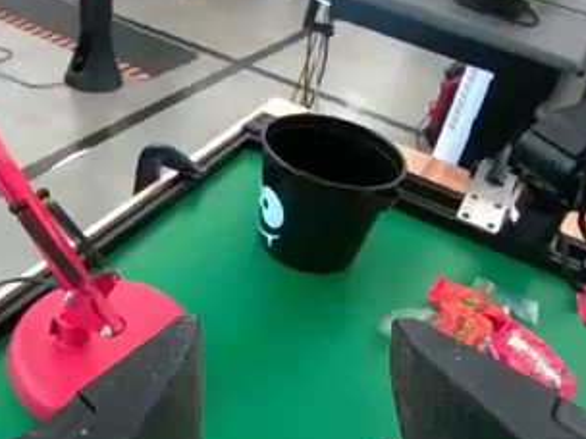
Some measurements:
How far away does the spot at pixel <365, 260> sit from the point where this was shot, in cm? About 67.9 cm.
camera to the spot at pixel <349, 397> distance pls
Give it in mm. About 519 mm.
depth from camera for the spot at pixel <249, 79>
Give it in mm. About 3145 mm.
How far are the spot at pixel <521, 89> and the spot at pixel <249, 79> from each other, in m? About 2.274 m.
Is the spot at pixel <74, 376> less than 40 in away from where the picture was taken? Yes.
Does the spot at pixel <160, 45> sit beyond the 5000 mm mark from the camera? No.
